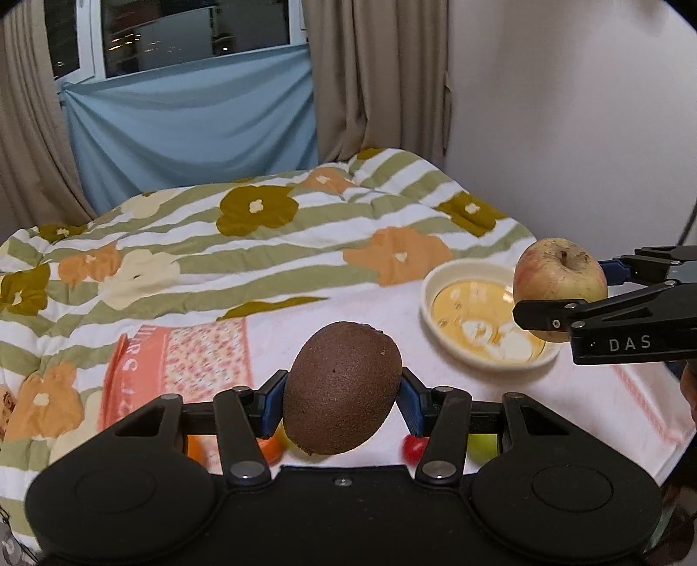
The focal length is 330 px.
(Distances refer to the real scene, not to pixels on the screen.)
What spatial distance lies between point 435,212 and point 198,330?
2.553ft

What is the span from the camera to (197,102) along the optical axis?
1126 millimetres

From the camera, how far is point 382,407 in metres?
0.128

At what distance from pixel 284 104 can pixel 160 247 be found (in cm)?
90.1

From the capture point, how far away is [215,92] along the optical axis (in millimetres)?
1128

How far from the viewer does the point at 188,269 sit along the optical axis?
2.530 feet

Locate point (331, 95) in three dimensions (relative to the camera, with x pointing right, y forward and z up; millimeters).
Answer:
(-50, 1126, 841)

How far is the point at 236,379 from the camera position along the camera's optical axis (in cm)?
34.5

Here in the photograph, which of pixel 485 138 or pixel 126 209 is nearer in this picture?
pixel 126 209

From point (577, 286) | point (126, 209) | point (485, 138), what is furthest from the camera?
point (485, 138)

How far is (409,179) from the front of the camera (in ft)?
3.710

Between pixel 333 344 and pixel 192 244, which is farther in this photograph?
pixel 192 244

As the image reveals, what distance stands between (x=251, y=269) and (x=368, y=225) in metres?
0.349

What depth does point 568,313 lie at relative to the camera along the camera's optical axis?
140 mm

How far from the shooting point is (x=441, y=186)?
1.100 metres

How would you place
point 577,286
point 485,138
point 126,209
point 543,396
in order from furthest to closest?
point 485,138 > point 126,209 > point 543,396 > point 577,286

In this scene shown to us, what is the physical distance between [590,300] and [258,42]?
156.8 cm

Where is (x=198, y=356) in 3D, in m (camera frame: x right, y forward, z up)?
(-0.177, 0.366, -0.066)

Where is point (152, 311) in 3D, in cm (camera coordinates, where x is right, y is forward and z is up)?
(-46.8, 70.0, -2.1)

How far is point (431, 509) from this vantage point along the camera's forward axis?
0.050 meters

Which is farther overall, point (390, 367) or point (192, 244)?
point (192, 244)

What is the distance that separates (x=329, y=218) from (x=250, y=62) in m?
0.915

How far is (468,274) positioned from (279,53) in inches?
52.14
